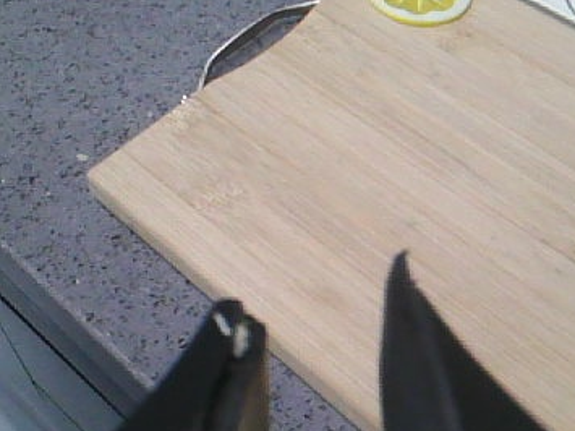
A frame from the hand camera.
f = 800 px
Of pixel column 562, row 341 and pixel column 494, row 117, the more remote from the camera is pixel column 494, row 117.
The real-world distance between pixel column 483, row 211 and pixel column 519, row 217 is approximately 1.6 centimetres.
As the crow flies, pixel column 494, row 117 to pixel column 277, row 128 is 10.5 centimetres.
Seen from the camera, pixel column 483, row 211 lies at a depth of 35.1 centimetres.
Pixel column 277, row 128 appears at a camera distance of 37.6 centimetres.
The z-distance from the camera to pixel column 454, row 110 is 38.4 centimetres.
